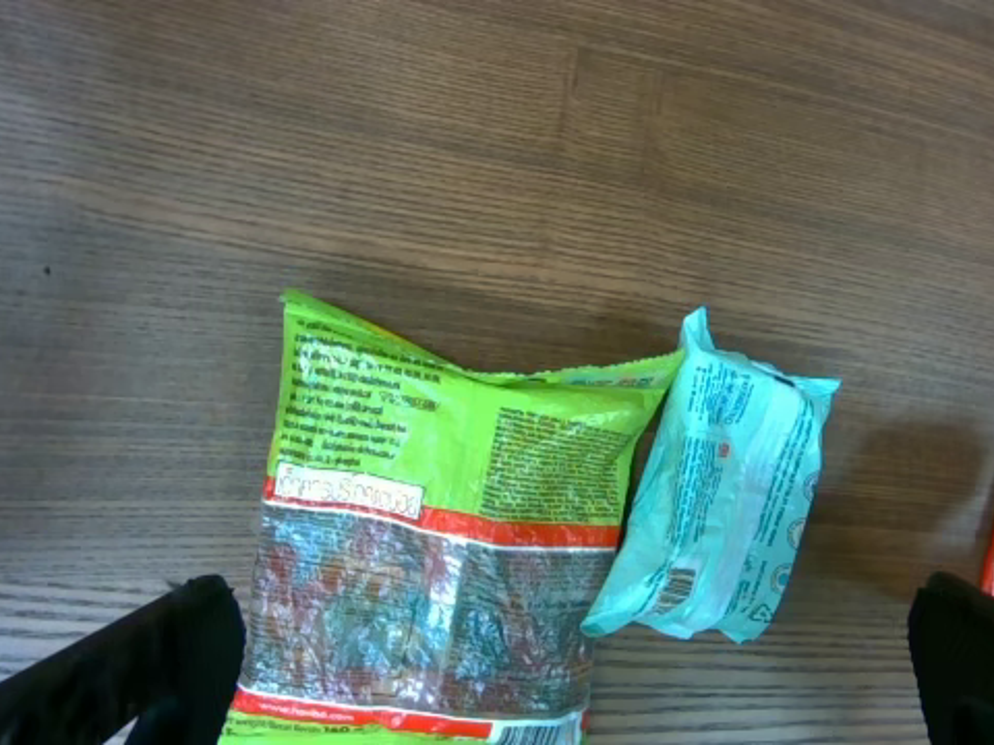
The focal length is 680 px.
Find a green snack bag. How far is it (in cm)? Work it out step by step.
Location: (433, 559)
Edges: (261, 517), (616, 565)
Span in the image = √((616 - 261)² + (565 - 517)²) = 358 px
Physical span ≈ 12.6 cm
Depth = focal length · physical span / span in the image = 680 · 12.6 / 358 = 23.9 cm
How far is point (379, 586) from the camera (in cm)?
23.1
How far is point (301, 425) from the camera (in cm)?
22.5
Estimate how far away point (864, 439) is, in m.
0.308
